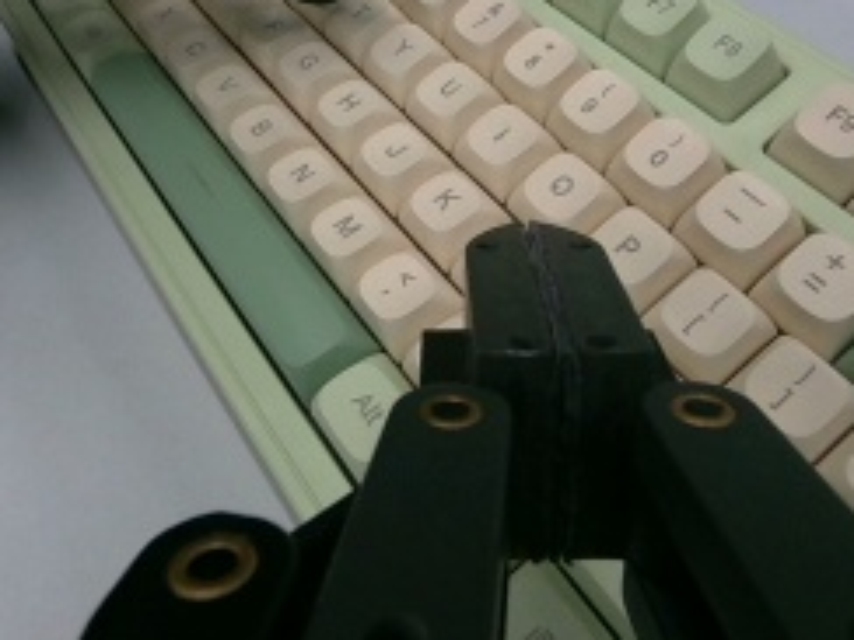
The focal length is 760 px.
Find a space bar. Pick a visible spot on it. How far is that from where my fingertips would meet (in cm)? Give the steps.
Where the fingertips would meet: pixel (520, 296), depth ≈ 11.2 cm
Space bar: pixel (299, 316), depth ≈ 14.6 cm
Forward = object depth − fingertip depth = 14.6 − 11.2 = 3.4 cm
Right of the fingertips ≈ -4.0 cm
Down from the fingertips ≈ 0.6 cm
Straight-line distance = √(forward² + right² + down²) = √(3.4² + (-4.0)² + 0.6²) = 5.3 cm
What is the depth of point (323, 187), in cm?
16.6
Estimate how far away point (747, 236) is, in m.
0.138
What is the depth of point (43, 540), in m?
0.157
